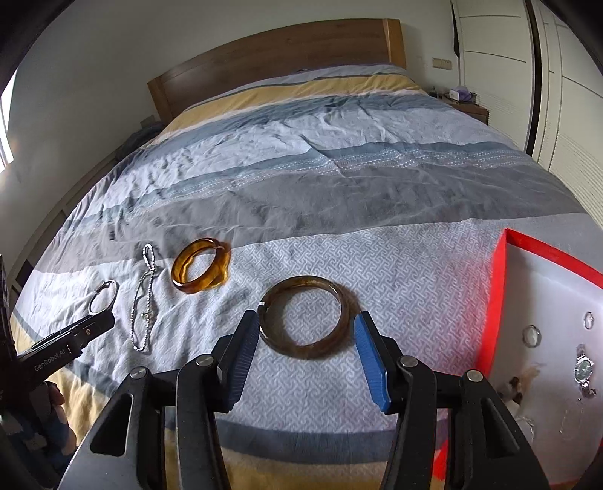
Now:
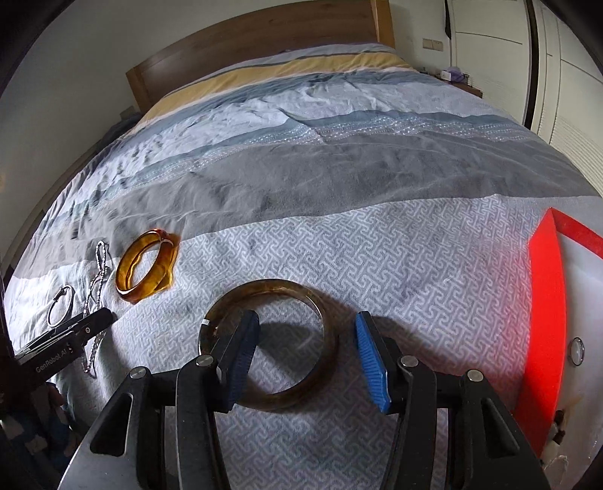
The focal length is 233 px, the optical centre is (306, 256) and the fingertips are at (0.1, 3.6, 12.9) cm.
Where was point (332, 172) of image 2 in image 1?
[348, 201]
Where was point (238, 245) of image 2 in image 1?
[281, 253]
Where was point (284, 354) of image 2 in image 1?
[314, 322]
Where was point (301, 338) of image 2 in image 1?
[325, 313]
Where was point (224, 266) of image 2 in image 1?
[270, 267]
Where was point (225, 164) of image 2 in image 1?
[261, 187]
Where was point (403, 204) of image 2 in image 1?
[397, 228]
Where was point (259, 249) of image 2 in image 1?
[297, 256]
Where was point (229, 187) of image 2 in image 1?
[268, 208]
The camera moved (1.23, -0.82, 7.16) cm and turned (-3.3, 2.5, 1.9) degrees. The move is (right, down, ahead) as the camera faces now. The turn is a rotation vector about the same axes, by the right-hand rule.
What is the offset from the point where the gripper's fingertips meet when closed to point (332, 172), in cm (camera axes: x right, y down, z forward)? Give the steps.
Match in image 1: (348, 201)
Lens distortion: too large to triangulate
Estimated depth ≈ 20.0 cm
Right of the camera ≈ 2.4 cm
Down from the camera ≈ -7.7 cm
From the fingertips = (right, down, depth) - fingertips = (2.4, -7.7, 20.0) - (0.1, 3.6, 12.9) = (2.3, -11.3, 7.1) cm
Would the fingertips close on that exact spot? no
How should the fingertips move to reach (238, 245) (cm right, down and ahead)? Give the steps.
Match in image 1: (281, 253)
Lens distortion: small
Corrected for the turn = (281, 253) rotated by (3.3, -2.5, -1.9) degrees = (270, 241)
Disparity in x = 270 - 238 = 32 px
Pixels from centre = 270 - 306 = -36 px
Depth = (focal length · move right - pixels from centre · move ahead) / disparity = (233 · 1.23 - (-36) · 7.16) / 32 = (286.59 - (-257.76)) / 32 = 544.35 / 32 = 17.0 cm
Right of the camera = (x - centre x) · depth / focal length = (238 - 306) · 17.0 / 233 = -5.0 cm
Down from the camera = (y - centre y) · depth / focal length = (245 - 256) · 17.0 / 233 = -0.8 cm
From the fingertips = (right, down, depth) - fingertips = (-5.0, -0.8, 17.0) - (0.1, 3.6, 12.9) = (-5.1, -4.4, 4.1) cm
Would the fingertips close on that exact spot? no
